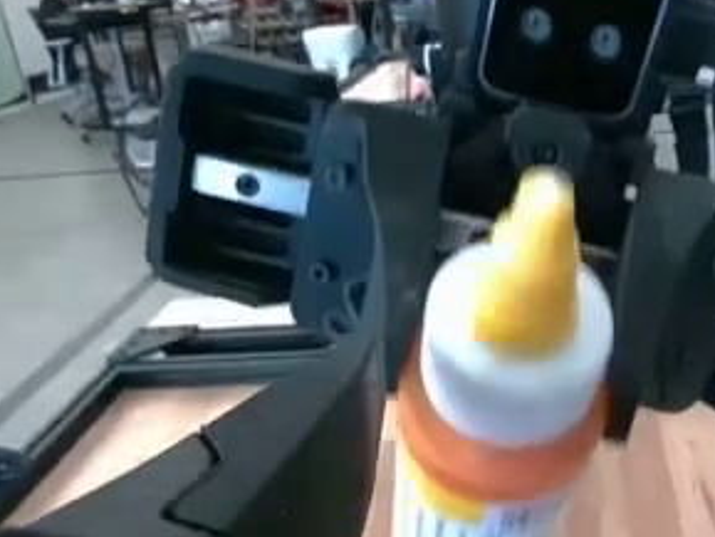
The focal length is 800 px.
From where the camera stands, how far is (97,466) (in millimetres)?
629

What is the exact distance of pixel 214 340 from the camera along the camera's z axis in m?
0.762

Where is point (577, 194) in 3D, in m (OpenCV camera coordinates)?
(0.057, -0.019, 0.203)

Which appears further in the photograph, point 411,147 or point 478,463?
point 411,147

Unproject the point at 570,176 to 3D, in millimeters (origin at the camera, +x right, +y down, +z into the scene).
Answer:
(55, -24, 201)

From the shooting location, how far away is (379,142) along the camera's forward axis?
0.596 ft

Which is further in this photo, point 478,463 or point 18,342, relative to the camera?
point 18,342

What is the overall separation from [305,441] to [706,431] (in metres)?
0.528

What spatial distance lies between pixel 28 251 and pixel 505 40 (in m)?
4.068

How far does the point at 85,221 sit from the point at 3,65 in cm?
176.0

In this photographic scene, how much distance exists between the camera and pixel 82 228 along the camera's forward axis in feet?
13.781

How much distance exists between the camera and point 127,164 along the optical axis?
4.827 m

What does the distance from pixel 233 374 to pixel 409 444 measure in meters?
0.589

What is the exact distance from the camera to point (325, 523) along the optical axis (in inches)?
3.30

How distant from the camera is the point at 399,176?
0.176 m

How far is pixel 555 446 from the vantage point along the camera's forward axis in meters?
0.122

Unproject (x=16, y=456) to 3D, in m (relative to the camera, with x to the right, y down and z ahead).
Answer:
(-0.229, 0.128, 0.602)

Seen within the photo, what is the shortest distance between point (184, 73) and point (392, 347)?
0.330 feet

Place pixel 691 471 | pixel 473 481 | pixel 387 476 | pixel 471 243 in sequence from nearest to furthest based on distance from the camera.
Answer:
pixel 473 481
pixel 471 243
pixel 691 471
pixel 387 476

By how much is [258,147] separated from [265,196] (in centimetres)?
1.4

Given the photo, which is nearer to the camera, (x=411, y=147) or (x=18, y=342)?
(x=411, y=147)

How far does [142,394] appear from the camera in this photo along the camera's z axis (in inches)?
28.34

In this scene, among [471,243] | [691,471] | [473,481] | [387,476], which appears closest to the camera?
[473,481]
